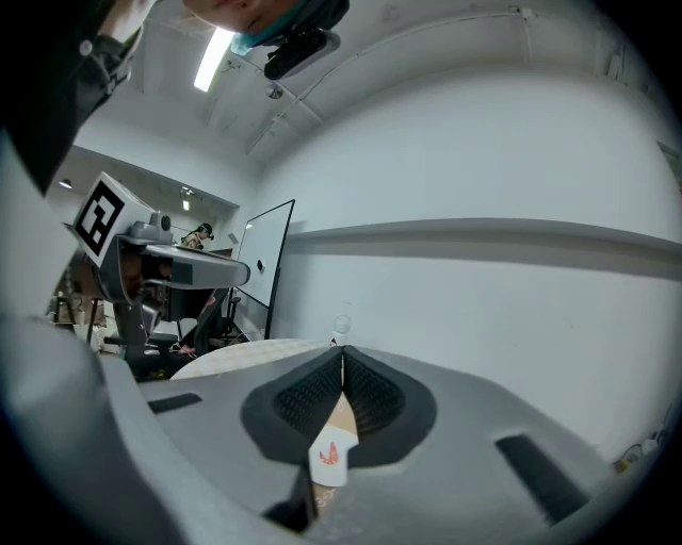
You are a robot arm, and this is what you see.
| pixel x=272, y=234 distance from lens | 131 cm. |
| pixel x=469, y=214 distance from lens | 55 cm. |
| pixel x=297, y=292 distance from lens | 143 cm. |
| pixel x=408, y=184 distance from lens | 76 cm. |
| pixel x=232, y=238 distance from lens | 259 cm. |
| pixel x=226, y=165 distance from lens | 219 cm. |
